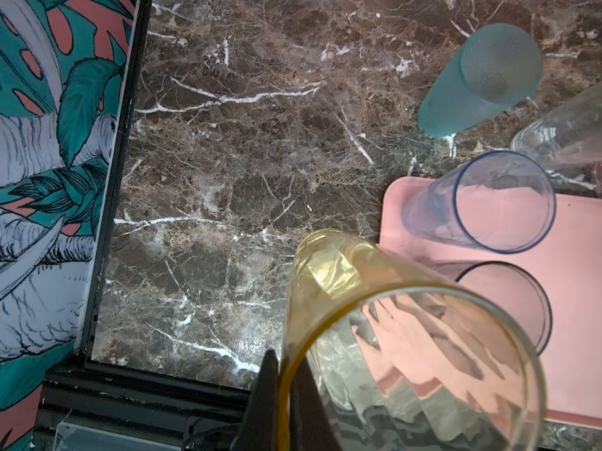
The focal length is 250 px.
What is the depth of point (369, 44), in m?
0.38
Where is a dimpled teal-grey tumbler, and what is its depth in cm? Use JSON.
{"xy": [490, 77], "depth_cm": 25.2}
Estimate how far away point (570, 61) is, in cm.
36.1
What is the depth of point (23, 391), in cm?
34.4
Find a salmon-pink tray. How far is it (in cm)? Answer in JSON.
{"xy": [570, 262], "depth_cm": 33.9}
